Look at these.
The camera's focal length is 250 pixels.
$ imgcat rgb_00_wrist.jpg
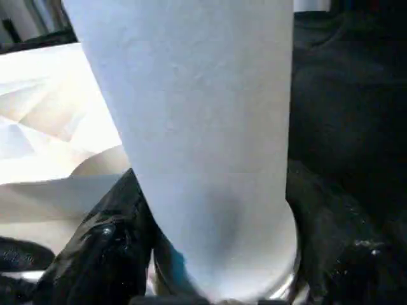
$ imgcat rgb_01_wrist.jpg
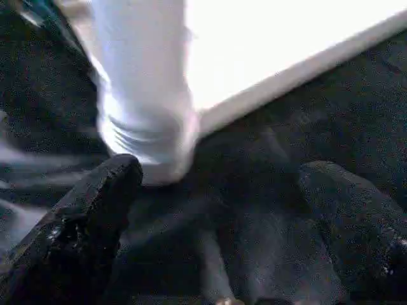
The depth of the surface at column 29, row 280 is 1.9 in.
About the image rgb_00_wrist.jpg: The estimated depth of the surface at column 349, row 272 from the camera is 2.6 in.
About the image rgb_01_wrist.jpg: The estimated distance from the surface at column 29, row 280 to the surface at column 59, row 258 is 0.3 in.
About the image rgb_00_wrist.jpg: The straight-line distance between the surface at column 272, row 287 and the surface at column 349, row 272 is 1.0 in.
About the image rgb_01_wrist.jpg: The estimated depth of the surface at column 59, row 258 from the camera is 2.2 in.
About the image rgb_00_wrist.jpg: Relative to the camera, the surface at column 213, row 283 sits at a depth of 3.1 in.
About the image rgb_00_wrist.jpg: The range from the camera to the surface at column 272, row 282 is 3.1 in.
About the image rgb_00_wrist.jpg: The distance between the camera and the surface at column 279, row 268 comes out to 3.1 in.
